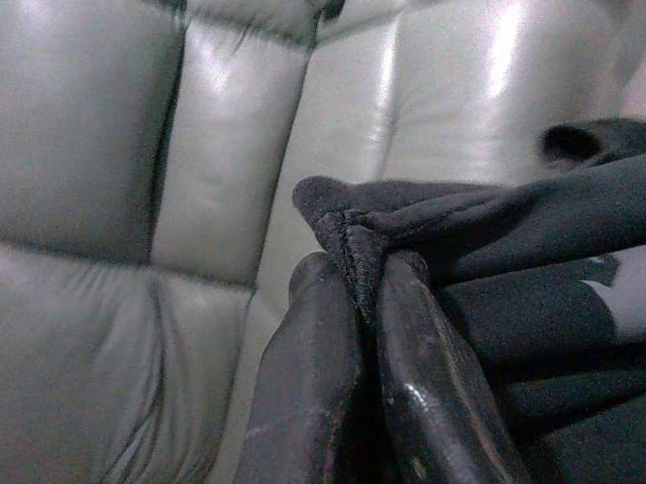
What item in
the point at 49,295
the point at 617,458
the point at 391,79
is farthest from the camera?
the point at 49,295

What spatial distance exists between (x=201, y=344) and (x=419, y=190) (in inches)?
32.58

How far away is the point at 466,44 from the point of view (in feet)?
1.54

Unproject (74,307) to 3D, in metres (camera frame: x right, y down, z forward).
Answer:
(-0.472, 0.125, 0.766)

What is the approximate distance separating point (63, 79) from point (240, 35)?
32.5 centimetres

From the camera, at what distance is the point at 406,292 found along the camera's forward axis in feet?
0.23

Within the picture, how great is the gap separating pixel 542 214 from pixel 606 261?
19 mm

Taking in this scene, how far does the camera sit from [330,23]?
75.2cm

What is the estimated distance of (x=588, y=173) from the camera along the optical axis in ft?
0.36

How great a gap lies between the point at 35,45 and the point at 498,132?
2.447 ft

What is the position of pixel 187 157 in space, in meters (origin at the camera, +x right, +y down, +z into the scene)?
(-0.276, -0.164, 0.814)

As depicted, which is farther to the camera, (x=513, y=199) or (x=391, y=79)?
(x=391, y=79)

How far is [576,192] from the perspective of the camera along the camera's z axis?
106 mm

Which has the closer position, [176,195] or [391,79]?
[391,79]

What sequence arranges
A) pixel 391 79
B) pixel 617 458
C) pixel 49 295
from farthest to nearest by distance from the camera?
pixel 49 295
pixel 391 79
pixel 617 458

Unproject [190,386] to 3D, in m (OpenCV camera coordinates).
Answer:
(-0.278, 0.298, 0.836)

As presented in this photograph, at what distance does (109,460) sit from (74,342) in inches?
10.03

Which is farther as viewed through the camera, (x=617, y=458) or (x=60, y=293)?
(x=60, y=293)

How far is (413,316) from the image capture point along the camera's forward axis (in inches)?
2.50

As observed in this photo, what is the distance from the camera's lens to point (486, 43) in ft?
1.47

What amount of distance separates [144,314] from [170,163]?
307mm

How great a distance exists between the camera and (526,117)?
433 millimetres

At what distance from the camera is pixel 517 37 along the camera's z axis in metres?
0.43
